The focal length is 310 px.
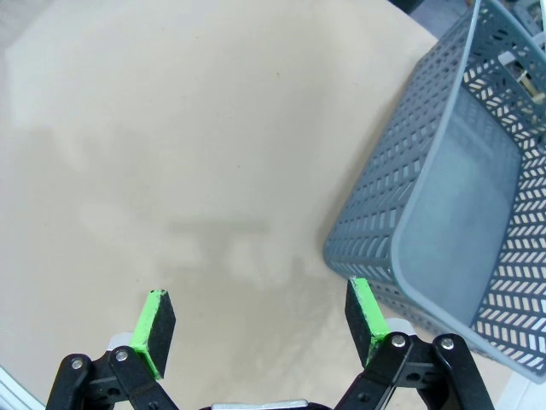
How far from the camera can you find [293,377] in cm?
24.4

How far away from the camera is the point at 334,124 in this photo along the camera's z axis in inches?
10.91

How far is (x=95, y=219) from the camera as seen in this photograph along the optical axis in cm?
22.8

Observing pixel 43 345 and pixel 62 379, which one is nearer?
pixel 62 379

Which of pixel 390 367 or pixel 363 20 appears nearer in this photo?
pixel 390 367

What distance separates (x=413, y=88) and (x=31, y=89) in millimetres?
382

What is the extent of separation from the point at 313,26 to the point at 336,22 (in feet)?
0.102

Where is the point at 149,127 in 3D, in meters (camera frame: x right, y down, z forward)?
(-0.104, -0.072, 0.245)

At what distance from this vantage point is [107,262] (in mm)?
226

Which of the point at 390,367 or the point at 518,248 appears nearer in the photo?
the point at 390,367

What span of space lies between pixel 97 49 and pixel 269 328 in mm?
307

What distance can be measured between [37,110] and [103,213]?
0.131m

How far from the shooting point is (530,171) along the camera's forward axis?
30.3 cm

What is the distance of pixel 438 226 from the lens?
0.934ft

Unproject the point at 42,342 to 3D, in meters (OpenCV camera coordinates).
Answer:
(-0.204, 0.115, 0.204)

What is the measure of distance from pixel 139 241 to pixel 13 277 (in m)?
0.135

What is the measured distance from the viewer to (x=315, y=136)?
272 millimetres

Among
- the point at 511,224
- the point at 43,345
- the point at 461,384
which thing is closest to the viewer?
the point at 461,384

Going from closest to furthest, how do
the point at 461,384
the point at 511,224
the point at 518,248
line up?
the point at 461,384
the point at 518,248
the point at 511,224

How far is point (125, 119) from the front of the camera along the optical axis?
9.51 inches

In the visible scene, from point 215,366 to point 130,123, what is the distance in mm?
217

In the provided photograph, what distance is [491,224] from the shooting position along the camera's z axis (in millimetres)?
303

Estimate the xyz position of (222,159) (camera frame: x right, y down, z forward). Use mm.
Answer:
(-41, -44, 253)
